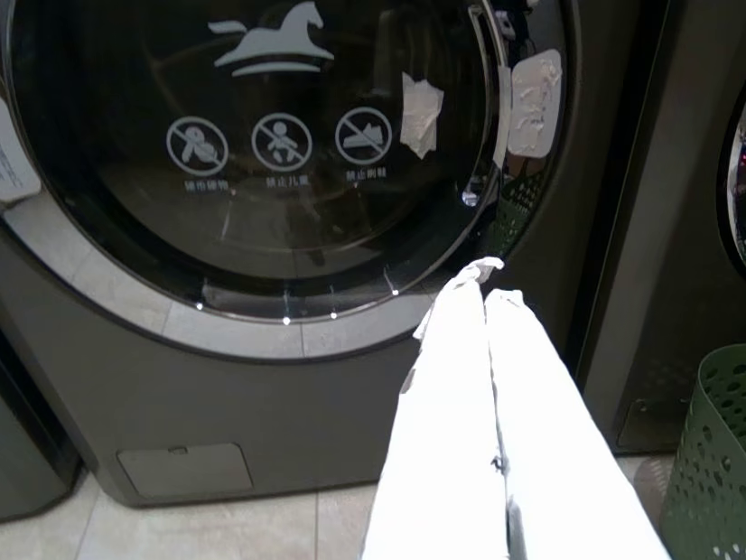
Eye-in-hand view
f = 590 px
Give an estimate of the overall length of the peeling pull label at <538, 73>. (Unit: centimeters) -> 9.6 centimetres.
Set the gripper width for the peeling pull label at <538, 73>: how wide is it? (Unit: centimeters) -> 4.7 centimetres.
